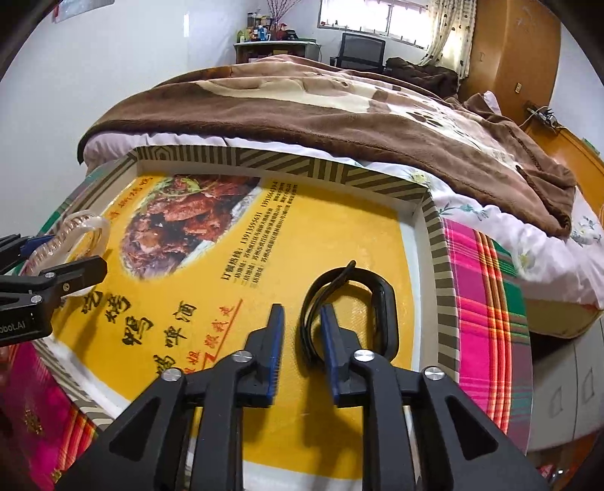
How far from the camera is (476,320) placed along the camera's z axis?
0.137 m

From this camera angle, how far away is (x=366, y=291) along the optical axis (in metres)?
0.146

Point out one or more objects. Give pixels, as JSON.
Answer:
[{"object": "black bangle", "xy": [383, 314]}]

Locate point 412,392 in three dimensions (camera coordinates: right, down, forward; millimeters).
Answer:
(38, 47, 62)

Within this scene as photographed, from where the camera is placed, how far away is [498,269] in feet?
0.554

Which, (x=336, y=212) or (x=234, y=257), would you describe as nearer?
(x=234, y=257)

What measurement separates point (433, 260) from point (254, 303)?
12.4cm

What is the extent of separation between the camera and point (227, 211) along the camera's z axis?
0.185 metres

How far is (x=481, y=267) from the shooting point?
0.170 meters

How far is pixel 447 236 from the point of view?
7.47 inches

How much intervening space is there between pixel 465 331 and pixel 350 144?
1.158 ft

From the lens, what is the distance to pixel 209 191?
20.3cm

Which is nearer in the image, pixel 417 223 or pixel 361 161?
pixel 417 223

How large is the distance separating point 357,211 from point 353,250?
0.046 m

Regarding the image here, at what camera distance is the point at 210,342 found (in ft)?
0.390

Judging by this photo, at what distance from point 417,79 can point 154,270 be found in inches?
85.93

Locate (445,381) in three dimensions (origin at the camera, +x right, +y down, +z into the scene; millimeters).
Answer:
(49, 43, 58)

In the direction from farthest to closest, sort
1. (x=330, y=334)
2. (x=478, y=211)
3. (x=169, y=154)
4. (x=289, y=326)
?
(x=478, y=211) → (x=169, y=154) → (x=289, y=326) → (x=330, y=334)
